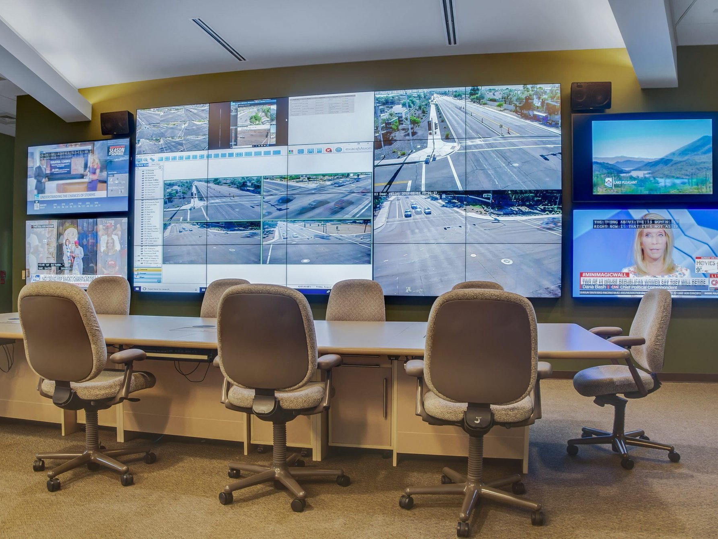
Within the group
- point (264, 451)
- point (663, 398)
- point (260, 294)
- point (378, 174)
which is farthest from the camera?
point (378, 174)

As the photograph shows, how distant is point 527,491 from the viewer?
249cm

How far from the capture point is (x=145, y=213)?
19.3 feet

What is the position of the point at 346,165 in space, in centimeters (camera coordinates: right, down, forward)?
(-14, -113, 539)

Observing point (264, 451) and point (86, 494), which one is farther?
point (264, 451)

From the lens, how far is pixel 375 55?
542 cm

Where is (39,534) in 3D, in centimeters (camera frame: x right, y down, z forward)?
(-134, 111, 208)

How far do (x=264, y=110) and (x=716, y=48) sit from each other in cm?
474

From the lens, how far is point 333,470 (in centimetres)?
253

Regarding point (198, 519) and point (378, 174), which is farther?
point (378, 174)

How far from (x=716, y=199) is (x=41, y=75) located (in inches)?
284

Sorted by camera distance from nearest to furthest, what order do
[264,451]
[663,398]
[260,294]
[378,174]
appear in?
[260,294]
[264,451]
[663,398]
[378,174]

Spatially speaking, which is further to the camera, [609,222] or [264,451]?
[609,222]

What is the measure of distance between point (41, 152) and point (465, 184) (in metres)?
5.27

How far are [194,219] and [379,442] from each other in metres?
3.80

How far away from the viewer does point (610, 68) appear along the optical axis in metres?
5.12

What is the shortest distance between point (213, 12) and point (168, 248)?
2596 mm

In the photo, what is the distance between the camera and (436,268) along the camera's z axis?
5.23 metres

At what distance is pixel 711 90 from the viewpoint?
504 cm

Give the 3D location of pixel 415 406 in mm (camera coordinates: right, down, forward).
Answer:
(312, 754, 2731)

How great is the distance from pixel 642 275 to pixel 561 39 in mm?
2503

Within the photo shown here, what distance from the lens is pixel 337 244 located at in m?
5.40

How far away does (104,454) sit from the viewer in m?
2.73
